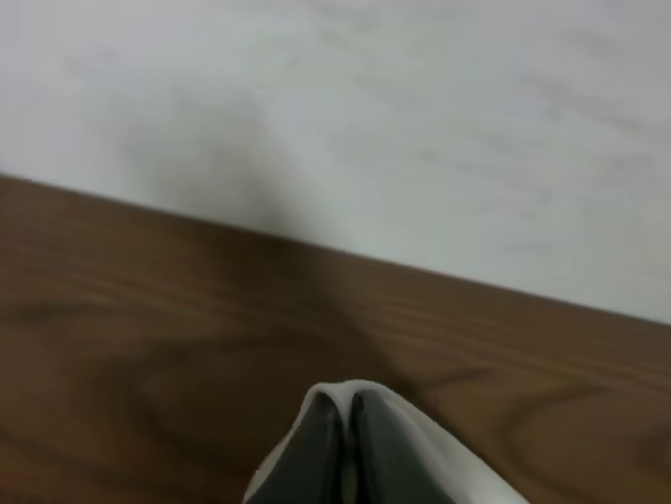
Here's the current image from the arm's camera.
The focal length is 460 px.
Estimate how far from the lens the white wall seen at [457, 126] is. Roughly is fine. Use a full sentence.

The distance from the camera to the white wall seen at [457, 126] is 0.21 m.

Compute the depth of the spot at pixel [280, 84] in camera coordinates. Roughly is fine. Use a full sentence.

Judging by eye, the spot at pixel [280, 84] is 0.20 m from the camera.

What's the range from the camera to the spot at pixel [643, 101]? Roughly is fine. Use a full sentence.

The spot at pixel [643, 101] sits 0.20 m from the camera.

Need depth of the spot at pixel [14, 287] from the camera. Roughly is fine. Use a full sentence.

The camera sees the spot at pixel [14, 287] at a depth of 0.22 m.

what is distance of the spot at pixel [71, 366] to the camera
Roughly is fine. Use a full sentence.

Relative to the camera, the spot at pixel [71, 366] sits at a depth of 0.21 m.

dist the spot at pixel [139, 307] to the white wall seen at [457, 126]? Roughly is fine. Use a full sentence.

The Euclidean distance from the spot at pixel [139, 307] to the white wall seen at [457, 126] measures 0.18 m.

